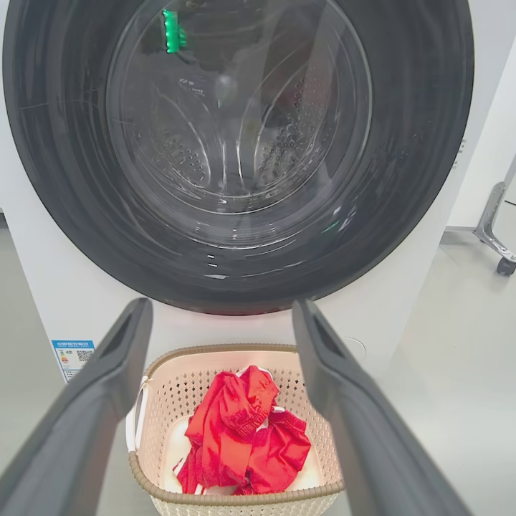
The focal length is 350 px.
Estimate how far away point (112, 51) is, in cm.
34.6
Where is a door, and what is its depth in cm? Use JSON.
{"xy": [237, 143], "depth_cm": 42.8}
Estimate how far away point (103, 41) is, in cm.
33.6
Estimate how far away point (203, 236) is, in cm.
45.9
